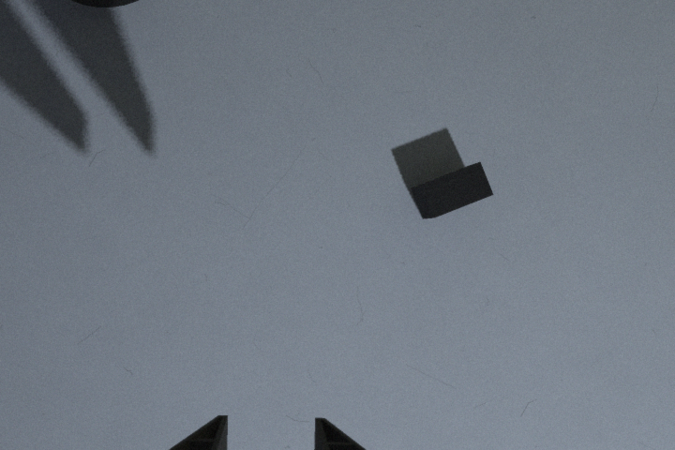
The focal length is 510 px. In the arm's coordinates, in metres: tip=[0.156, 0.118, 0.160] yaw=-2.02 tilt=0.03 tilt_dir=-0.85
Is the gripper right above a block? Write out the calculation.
Block: at (452, 191)
Where the gripper would land: (270, 357)
Gap right in the picture ≈ 0.092 m
Gap up in the picture ≈ 0.091 m
Picture right, in the arm's axes = (cos(yaw), sin(yaw)) = (cos(-2.02), sin(-2.02)) = (-0.434, -0.901)
Picture up, in the arm's axes = (-sin(yaw), cos(yaw)) = (0.901, -0.434)
Move = gap right × picture right + gap up × picture up = 0.092 × (-0.434, -0.901) + 0.091 × (0.901, -0.434) = (0.042, -0.122) m
Target = tip + move = (0.156, 0.118) + (0.042, -0.122) = (0.198, -0.004) m
Length of the move = √(0.042² + (-0.122)²) = 0.129 m
Lined up (within 0.02 m)? 0.129 ≥ 0.02, so no
